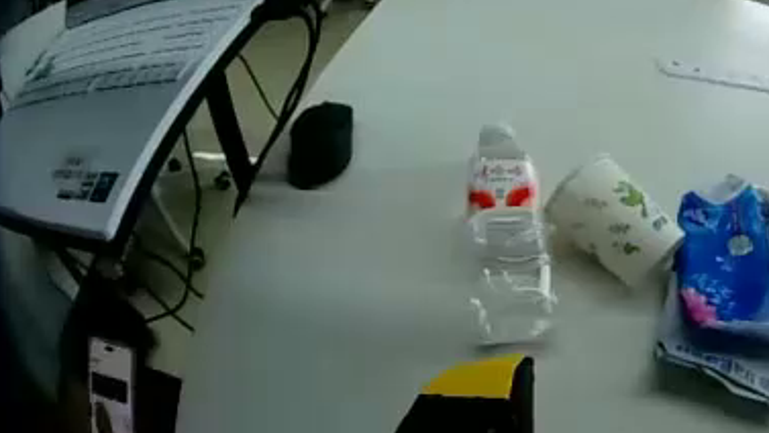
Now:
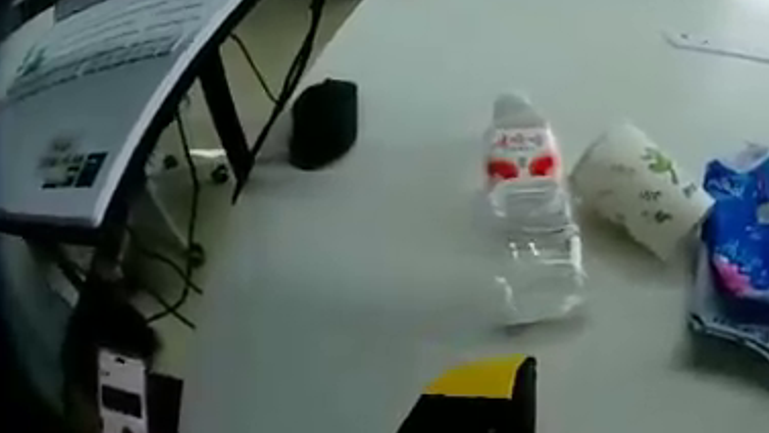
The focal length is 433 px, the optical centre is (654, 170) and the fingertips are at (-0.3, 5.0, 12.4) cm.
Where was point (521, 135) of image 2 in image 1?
[500, 167]
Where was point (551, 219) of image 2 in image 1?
[525, 248]
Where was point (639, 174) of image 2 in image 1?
[610, 207]
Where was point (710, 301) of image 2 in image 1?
[677, 329]
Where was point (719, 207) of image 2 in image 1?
[689, 239]
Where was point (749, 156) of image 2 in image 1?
[727, 188]
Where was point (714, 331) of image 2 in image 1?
[676, 360]
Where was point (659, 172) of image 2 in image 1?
[631, 205]
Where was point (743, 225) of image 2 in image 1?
[714, 257]
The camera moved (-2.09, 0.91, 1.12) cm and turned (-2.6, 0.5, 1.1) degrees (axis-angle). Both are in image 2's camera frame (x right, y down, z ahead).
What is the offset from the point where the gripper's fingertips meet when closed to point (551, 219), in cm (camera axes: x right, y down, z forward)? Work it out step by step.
In image 1: (525, 248)
Lens distortion: too large to triangulate
Depth ≈ 25.2 cm
Right of the camera ≈ -6.2 cm
Down from the camera ≈ 2.9 cm
From the fingertips = (right, down, depth) - fingertips = (-6.2, 2.9, 25.2) - (-0.3, 5.0, 12.4) = (-5.9, -2.1, 12.8) cm
Is that point where the fingertips would close? no
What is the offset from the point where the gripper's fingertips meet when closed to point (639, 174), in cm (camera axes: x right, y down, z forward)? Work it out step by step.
In image 1: (610, 207)
Lens distortion: small
Corrected for the turn = (610, 207) rotated by (2.6, -0.5, -1.1) degrees = (607, 188)
Shift in x = 607 - 639 = -32 px
Pixels from centre = 607 - 654 = -47 px
Depth = (focal length · move right - pixels from centre · move ahead) / shift = (433 · (-2.09) - (-47) · 1.12) / (-32) = (-904.97 - (-52.64)) / (-32) = -852.33 / (-32) = 26.6 cm
Right of the camera = (x - centre x) · depth / focal length = (639 - 654) · 26.6 / 433 = -0.9 cm
Down from the camera = (y - centre y) · depth / focal length = (174 - 170) · 26.6 / 433 = 0.2 cm
From the fingertips = (right, down, depth) - fingertips = (-0.9, 0.2, 26.6) - (-0.3, 5.0, 12.4) = (-0.6, -4.8, 14.2) cm
Is that point where the fingertips would close? no
